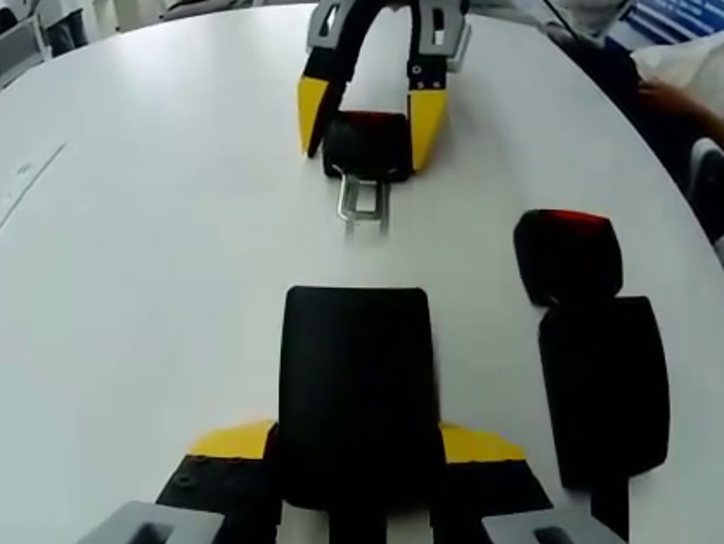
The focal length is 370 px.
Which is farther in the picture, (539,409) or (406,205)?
(406,205)

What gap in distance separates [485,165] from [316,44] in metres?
0.136

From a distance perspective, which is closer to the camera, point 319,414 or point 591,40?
point 319,414

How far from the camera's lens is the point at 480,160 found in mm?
229

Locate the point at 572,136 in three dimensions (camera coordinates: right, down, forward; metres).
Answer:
(0.180, -0.113, 0.259)

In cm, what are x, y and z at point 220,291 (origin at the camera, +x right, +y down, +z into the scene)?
(-6.7, 1.0, 16.4)

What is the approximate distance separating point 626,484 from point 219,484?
143mm

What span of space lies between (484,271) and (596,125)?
0.778 feet

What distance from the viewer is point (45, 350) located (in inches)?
5.41

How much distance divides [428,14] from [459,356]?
19.2cm

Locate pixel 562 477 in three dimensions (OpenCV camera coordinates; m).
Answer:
(0.078, 0.081, 0.111)

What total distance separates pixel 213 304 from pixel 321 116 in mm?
130

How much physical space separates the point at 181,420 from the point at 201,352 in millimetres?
32

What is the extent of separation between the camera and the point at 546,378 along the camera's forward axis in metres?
0.137

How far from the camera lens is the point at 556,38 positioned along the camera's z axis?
1239 millimetres

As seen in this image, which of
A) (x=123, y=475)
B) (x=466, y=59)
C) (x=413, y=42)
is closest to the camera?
(x=123, y=475)

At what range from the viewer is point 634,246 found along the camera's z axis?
186 mm

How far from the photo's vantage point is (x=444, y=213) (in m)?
0.197

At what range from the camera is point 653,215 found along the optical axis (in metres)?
0.205

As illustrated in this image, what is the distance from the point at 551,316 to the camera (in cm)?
14.4

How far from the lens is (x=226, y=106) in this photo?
0.273m

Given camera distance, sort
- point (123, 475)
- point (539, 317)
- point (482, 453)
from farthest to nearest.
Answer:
point (539, 317) → point (123, 475) → point (482, 453)

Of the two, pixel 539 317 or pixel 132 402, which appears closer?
pixel 132 402
